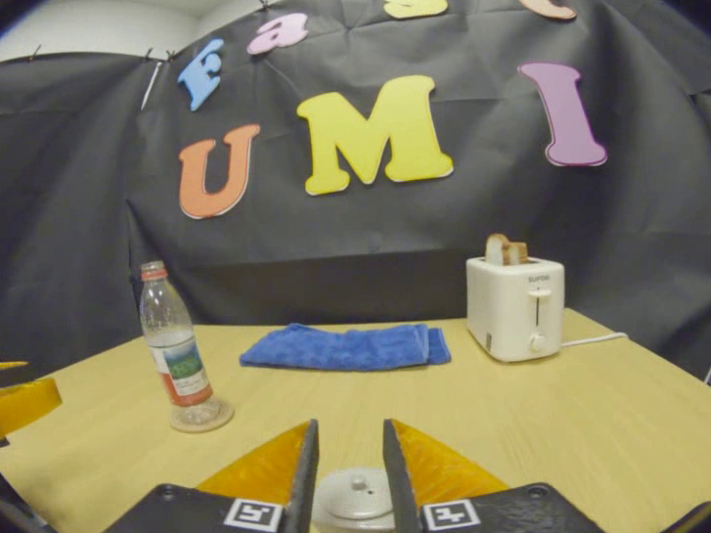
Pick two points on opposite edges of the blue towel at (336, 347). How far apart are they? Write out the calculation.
Real size: about 34.8 cm
Edges: (250, 347), (447, 347)
Apparent size = 447 - 250 = 197 px
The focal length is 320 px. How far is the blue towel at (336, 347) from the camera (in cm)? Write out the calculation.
Distance from the camera = focal length * real size / apparent size = 320 * 34.8 / 197 = 56.5 cm
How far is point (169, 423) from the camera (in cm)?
33.3
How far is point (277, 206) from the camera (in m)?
0.718
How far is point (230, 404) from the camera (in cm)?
39.6
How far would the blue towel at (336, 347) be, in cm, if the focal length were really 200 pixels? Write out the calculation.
Distance from the camera = focal length * real size / apparent size = 200 * 34.8 / 197 = 35.3 cm
